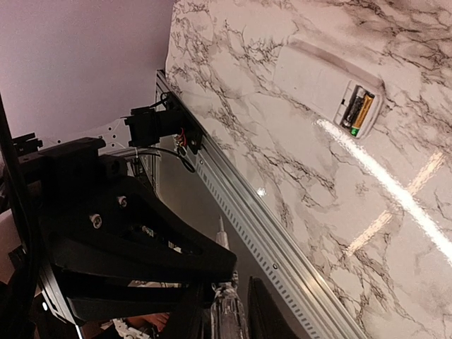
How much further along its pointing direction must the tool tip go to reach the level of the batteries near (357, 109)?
14.2 centimeters

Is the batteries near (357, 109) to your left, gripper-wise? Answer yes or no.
no

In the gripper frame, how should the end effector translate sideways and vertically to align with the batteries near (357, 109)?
12.6 centimeters to the right, 4.8 centimeters up

